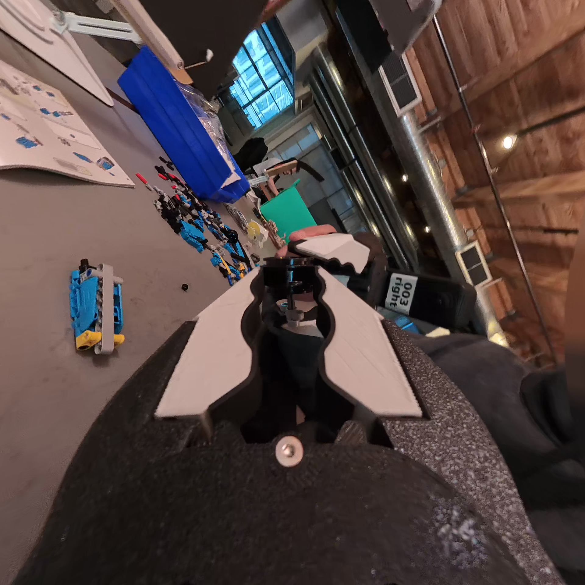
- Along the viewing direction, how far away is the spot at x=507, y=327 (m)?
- It's 4.316 metres away.
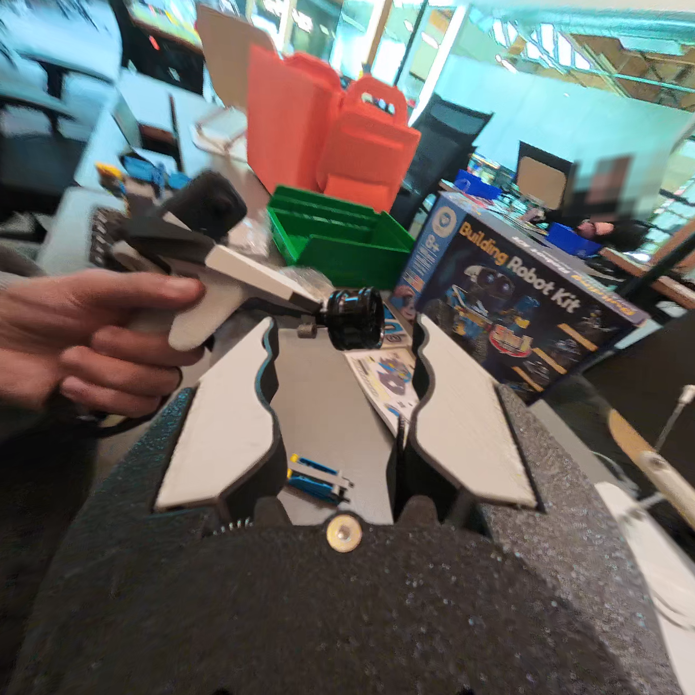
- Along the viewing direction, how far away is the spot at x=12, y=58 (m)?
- It's 2.531 metres away.
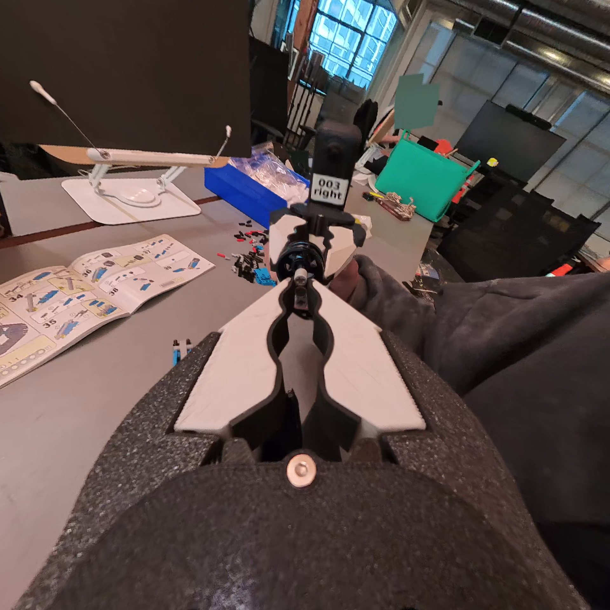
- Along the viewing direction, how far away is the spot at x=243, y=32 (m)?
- It's 0.505 metres away.
